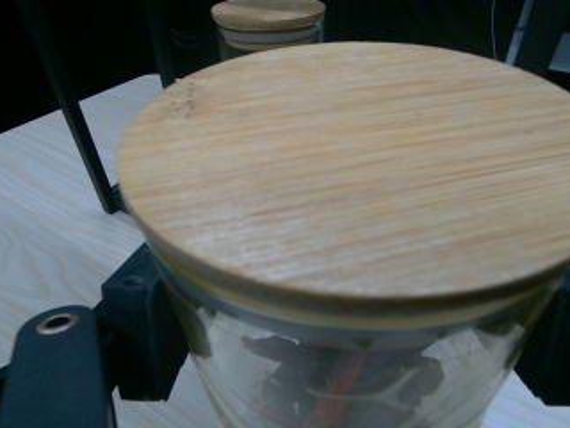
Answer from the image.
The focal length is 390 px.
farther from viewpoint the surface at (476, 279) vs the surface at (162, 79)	The surface at (162, 79)
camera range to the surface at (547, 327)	68 mm
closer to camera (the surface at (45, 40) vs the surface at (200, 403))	The surface at (200, 403)
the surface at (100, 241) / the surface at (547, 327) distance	333 mm
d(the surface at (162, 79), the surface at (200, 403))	280 mm
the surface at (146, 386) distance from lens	73 mm
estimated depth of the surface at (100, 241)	333 mm
